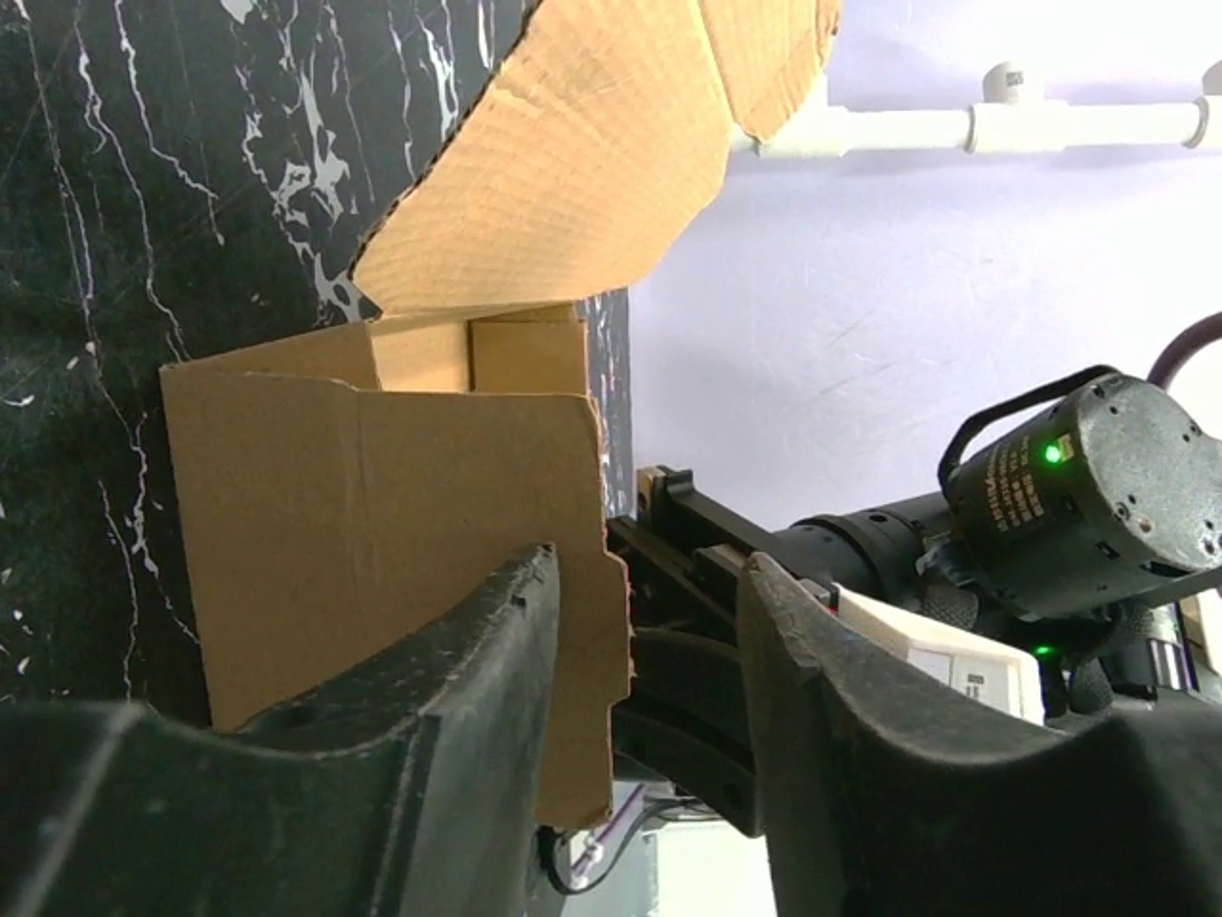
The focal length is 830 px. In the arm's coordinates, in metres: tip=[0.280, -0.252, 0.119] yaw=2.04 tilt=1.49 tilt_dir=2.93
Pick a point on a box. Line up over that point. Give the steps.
Box: pixel (388, 440)
Going straight down, the gripper lands at: (110, 554)
Gap right in the picture: about -0.001 m
Gap up in the picture: about 0.023 m
Picture right, in the arm's axes = (cos(yaw), sin(yaw)) = (cos(2.04), sin(2.04)) = (-0.452, 0.892)
Picture up, in the arm's axes = (-sin(yaw), cos(yaw)) = (-0.892, -0.452)
Move = gap right * picture right + gap up * picture up = -0.001 * (-0.452, 0.892) + 0.023 * (-0.892, -0.452) = (-0.020, -0.011) m
Goal = tip + move = (0.280, -0.252) + (-0.020, -0.011) = (0.260, -0.263) m
Length of the move = sqrt((-0.020)^2 + (-0.011)^2) = 0.023 m
Lined up before the move (within 0.02 m)? 0.023 >= 0.02, so no
